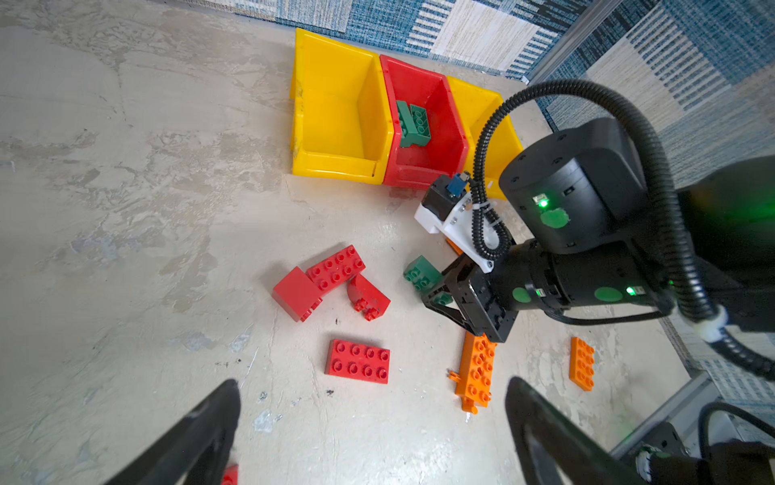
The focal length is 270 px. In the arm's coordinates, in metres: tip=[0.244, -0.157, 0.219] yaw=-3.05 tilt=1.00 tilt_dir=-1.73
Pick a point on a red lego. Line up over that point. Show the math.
Red lego: at (356, 361)
Spot straight below the gripper: (291, 390)
Error right in the picture ≈ 0.060 m
Error up in the picture ≈ 0.025 m
Picture right, in the arm's axes = (cos(yaw), sin(yaw)) = (cos(-3.05), sin(-3.05)) = (-0.996, -0.091)
Picture up, in the arm's axes = (-sin(yaw), cos(yaw)) = (0.091, -0.996)
Move = error right * picture right + error up * picture up = 0.060 * (-0.996, -0.091) + 0.025 * (0.091, -0.996) = (-0.057, -0.030) m
Target = tip + move = (0.244, -0.157) + (-0.057, -0.030) = (0.187, -0.187) m
Distance to move = sqrt((-0.057)^2 + (-0.030)^2) = 0.064 m
Lined up already (within 0.02 m)? 0.064 >= 0.02, so no
